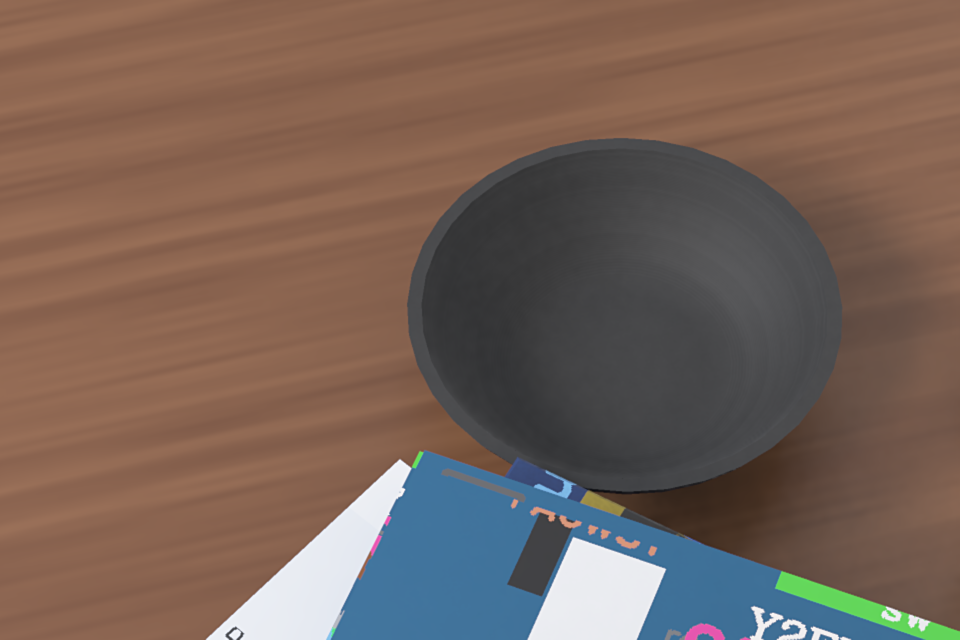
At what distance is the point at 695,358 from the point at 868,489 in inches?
1.83

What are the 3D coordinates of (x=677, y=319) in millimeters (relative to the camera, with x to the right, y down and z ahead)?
(43, 0, 521)

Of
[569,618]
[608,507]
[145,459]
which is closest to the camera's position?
[569,618]

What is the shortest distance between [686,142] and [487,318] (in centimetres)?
7.2

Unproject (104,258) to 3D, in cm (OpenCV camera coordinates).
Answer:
(-8.4, -1.4, 53.8)

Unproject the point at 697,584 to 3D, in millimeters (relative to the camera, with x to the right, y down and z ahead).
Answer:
(38, 46, 419)

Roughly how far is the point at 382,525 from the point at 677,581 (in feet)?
0.193

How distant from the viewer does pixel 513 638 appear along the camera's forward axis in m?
0.414

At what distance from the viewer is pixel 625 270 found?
0.528 m

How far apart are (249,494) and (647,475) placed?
0.273 feet

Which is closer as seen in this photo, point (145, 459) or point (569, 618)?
point (569, 618)

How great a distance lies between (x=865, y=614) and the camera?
0.415 metres

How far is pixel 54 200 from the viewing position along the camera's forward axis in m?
0.548

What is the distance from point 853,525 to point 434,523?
0.109 m

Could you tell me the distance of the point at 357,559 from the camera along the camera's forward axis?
441mm

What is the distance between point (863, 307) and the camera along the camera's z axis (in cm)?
52.7

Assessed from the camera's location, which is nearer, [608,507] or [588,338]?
[608,507]

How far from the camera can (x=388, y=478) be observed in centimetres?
45.1

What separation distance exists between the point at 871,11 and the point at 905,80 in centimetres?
2.3

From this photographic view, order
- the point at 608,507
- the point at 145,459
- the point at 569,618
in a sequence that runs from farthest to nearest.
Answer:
the point at 145,459 > the point at 608,507 > the point at 569,618

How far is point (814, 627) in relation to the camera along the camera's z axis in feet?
1.358

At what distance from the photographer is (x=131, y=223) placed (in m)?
0.544
